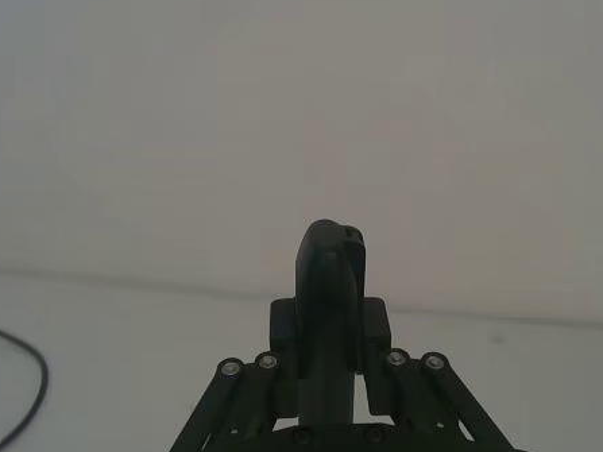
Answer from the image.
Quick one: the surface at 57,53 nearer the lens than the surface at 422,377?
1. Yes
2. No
2. No
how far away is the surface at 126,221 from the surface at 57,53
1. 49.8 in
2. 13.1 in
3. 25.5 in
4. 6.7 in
4. 6.7 in
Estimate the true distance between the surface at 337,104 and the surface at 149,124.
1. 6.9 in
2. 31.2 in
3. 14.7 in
1. 6.9 in
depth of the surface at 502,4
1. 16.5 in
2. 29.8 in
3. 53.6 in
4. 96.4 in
1. 16.5 in
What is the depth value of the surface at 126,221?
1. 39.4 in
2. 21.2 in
2. 21.2 in
